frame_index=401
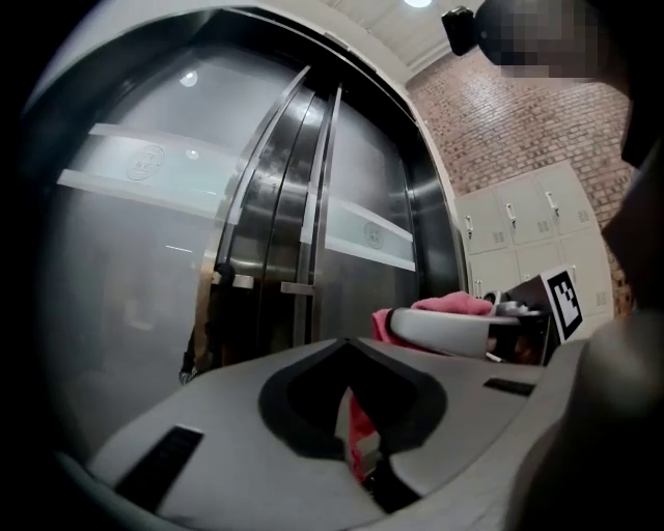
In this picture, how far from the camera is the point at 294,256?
17.5 inches
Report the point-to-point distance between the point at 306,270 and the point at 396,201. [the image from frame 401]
29.8 inches
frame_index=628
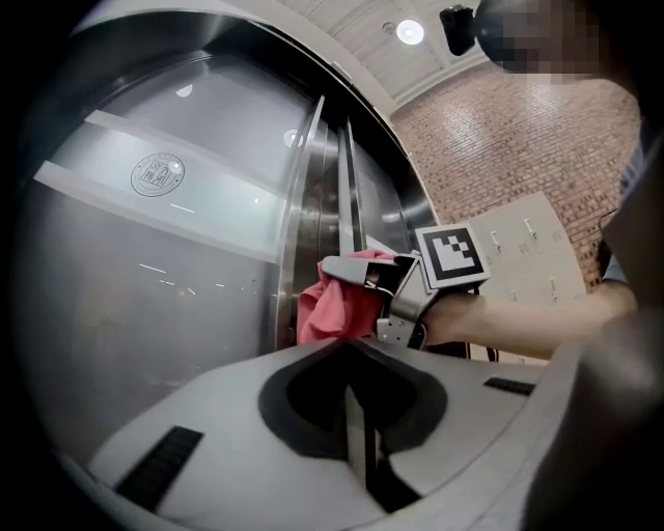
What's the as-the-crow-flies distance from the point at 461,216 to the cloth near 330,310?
75.3 inches
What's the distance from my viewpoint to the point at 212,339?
8.5 inches
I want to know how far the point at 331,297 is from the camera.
7.4 inches
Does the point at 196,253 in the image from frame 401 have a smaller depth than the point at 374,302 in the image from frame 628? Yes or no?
no
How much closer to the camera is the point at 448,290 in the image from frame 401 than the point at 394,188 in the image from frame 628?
20.9 inches
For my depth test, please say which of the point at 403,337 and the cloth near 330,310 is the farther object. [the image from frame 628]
the cloth near 330,310
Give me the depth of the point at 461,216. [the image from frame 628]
55.5 inches
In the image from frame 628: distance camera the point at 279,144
18.2 inches
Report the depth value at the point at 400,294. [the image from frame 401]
30.0 inches
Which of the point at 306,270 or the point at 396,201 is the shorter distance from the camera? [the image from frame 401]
the point at 306,270
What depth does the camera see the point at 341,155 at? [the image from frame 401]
27.0 inches
